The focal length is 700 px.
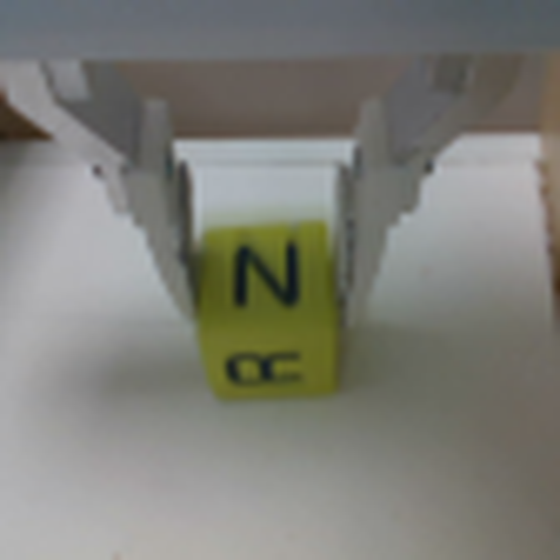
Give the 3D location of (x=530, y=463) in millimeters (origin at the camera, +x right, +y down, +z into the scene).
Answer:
(60, 45, 176)

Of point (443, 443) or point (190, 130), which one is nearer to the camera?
point (443, 443)

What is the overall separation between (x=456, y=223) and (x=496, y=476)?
8.6cm

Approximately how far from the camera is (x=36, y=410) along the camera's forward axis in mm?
204

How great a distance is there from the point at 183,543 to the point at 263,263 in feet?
0.24

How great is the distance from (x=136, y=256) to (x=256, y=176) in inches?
2.05

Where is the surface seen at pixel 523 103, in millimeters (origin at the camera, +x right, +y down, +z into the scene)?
(122, -92, 363)

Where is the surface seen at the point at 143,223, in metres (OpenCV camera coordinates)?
(-0.033, -0.013, 0.163)

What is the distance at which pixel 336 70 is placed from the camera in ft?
1.20

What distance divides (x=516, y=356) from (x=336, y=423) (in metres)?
0.05

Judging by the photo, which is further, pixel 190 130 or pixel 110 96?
pixel 190 130

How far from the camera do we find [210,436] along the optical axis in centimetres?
19.1

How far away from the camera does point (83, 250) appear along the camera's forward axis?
0.24m

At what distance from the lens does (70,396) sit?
0.673ft

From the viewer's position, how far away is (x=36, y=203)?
0.849ft

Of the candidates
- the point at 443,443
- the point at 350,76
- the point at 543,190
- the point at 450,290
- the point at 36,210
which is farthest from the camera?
the point at 350,76

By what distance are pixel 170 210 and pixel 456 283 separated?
95mm

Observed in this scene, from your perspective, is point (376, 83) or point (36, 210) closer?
point (36, 210)

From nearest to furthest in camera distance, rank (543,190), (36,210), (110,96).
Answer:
(110,96) < (543,190) < (36,210)

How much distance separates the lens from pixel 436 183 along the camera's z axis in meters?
0.24

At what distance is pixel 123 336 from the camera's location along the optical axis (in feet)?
0.71

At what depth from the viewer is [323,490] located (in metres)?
0.18
